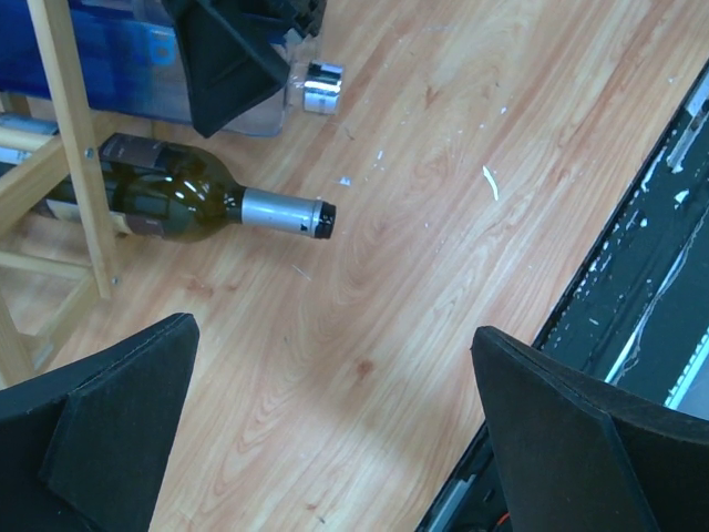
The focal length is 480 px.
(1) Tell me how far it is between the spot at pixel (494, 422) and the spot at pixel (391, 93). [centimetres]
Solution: Just about 39.0cm.
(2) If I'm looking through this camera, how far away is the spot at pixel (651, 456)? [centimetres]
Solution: Approximately 6.6cm.
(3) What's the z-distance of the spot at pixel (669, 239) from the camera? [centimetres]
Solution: 45.3cm or so.
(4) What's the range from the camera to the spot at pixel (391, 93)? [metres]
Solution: Depth: 0.460m.
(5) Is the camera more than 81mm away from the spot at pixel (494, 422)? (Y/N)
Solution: Y.
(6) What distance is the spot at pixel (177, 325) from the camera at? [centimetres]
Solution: Roughly 13.3cm.
